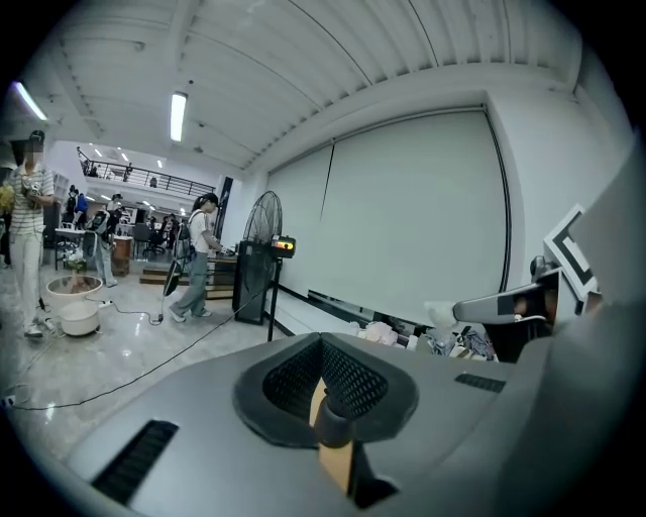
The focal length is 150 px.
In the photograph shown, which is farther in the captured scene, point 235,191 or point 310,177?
point 235,191

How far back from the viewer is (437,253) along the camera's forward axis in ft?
3.217

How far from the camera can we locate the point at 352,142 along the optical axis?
5.015 ft

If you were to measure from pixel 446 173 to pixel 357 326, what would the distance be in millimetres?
1468

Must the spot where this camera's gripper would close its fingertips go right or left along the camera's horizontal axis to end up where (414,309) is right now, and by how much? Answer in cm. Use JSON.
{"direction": "right", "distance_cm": 71.3}

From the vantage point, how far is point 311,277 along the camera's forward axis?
1.798 metres

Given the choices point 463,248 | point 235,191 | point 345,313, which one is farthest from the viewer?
point 235,191

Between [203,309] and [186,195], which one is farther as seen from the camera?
[186,195]

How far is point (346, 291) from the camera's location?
4.826 feet

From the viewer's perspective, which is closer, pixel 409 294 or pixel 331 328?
pixel 409 294

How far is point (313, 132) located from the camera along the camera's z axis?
169.1 cm

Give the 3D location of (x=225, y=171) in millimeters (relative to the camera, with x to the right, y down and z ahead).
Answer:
(-2391, -2231, 3090)

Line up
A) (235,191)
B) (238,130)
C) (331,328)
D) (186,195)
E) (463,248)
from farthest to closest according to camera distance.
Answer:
(186,195) → (235,191) → (238,130) → (331,328) → (463,248)

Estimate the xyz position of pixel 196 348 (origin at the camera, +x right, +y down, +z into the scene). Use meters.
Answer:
(-1.171, 0.819, 1.063)

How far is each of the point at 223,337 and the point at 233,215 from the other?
3.352 metres

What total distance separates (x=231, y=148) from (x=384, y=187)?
10.440 ft

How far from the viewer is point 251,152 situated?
8.739 feet

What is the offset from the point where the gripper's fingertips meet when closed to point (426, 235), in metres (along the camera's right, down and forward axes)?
(0.795, -0.248, 0.926)

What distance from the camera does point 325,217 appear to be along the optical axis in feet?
5.636

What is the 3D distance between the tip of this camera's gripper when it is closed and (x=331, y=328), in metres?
1.425

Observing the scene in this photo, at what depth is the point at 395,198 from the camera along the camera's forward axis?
1206 millimetres

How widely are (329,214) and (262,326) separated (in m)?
1.638

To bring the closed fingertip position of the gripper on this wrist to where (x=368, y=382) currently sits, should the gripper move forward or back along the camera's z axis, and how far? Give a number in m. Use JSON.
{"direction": "back", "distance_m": 0.048}

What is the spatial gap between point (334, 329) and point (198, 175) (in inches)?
282.97

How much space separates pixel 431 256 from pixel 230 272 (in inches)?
116.03

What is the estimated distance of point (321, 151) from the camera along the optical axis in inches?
73.34

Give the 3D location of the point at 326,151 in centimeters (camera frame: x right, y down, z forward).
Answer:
(5.8, -147.0, 179.7)
